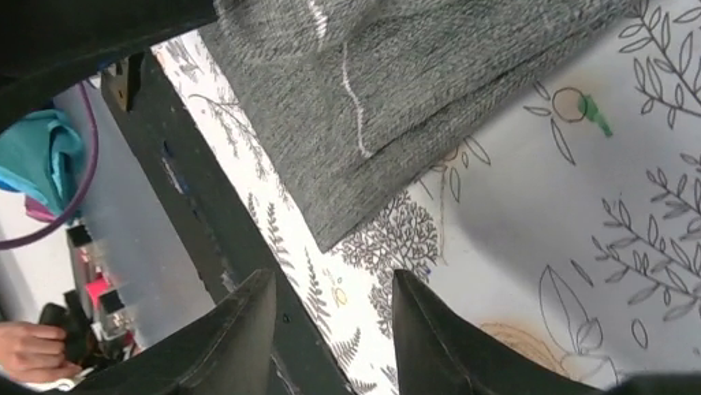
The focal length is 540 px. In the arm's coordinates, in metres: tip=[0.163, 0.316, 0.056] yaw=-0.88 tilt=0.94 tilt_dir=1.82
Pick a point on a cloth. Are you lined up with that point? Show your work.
Cloth: pixel (390, 7)
Going straight down, the gripper lands at: (436, 230)
Offset right in the image ≈ 0.007 m, ignoring height (the point only appears left of the landing spot because of the viewpoint)
Offset up in the image ≈ 0.072 m
Image right, in the arm's axes = (cos(yaw), sin(yaw)) = (cos(-0.88), sin(-0.88)) = (0.637, -0.771)
Image up, in the arm's axes = (-sin(yaw), cos(yaw)) = (0.771, 0.637)
Move = offset right × image right + offset up × image up = 0.007 × (0.637, -0.771) + 0.072 × (0.771, 0.637) = (0.060, 0.040) m
New position = tip + move = (0.163, 0.316) + (0.060, 0.040) = (0.223, 0.356) m
Length of the move = √(0.060² + 0.040²) = 0.072 m
Lined up (within 0.02 m)? 0.072 ≥ 0.02, so no
